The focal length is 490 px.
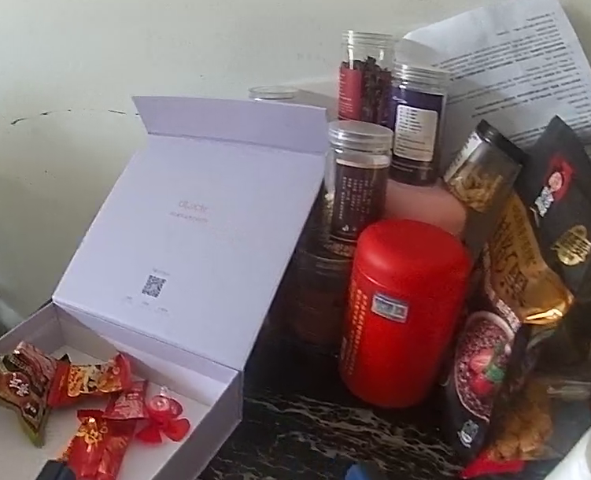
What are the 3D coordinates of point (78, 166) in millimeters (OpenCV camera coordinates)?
(-336, -128, 709)

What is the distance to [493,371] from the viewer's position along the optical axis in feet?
1.154

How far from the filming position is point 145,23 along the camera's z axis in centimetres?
58.5

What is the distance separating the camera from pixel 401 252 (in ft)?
1.274

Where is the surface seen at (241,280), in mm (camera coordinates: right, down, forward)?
(-47, 35, 421)

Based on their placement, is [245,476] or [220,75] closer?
[245,476]

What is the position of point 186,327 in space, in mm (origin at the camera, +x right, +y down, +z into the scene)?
(-95, 76, 408)

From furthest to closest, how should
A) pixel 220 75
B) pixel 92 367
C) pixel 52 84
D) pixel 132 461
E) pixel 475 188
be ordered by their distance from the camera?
pixel 52 84 > pixel 220 75 > pixel 475 188 > pixel 92 367 > pixel 132 461

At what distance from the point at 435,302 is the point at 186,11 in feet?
1.509

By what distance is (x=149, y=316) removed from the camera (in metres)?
0.420

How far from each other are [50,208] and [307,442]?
0.613m

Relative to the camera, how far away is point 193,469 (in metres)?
0.336

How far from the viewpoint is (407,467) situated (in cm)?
37.2

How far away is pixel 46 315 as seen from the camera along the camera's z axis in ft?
1.461

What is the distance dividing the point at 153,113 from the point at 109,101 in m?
0.174

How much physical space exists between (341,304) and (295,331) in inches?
2.59

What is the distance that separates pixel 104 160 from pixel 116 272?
307mm

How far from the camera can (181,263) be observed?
1.450 feet

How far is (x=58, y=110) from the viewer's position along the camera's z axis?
0.674 metres

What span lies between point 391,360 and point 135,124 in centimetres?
47.7

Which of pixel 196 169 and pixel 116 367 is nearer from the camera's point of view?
pixel 116 367

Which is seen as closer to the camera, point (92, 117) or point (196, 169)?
point (196, 169)

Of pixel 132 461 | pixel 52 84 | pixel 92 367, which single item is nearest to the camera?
pixel 132 461
